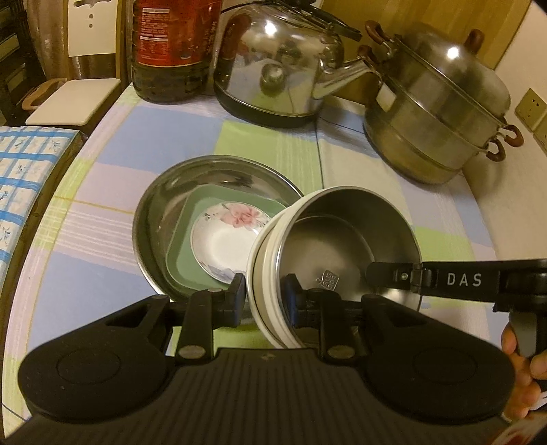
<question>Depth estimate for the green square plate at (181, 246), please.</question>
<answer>280 millimeters</answer>
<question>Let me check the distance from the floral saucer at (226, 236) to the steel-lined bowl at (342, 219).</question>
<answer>157 millimeters</answer>
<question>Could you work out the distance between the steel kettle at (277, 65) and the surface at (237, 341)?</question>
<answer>393 millimeters</answer>
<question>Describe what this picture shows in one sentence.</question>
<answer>A black gripper holds an open round container above a table where dishes are nested together, with a kettle and metal pots behind and part of a person's hand at the right.</answer>
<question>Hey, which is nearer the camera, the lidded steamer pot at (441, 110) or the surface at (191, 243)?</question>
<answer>The surface at (191, 243)</answer>
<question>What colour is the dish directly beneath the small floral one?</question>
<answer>Pale green</answer>
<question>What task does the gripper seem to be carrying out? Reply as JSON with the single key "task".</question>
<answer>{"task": "moving an open round container over a table of dishes"}</answer>
